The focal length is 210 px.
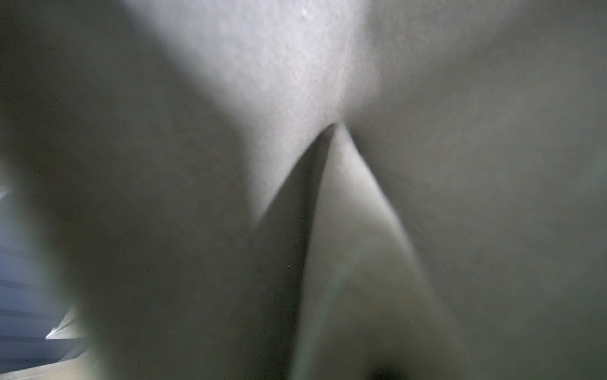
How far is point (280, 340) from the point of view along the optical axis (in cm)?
7.3
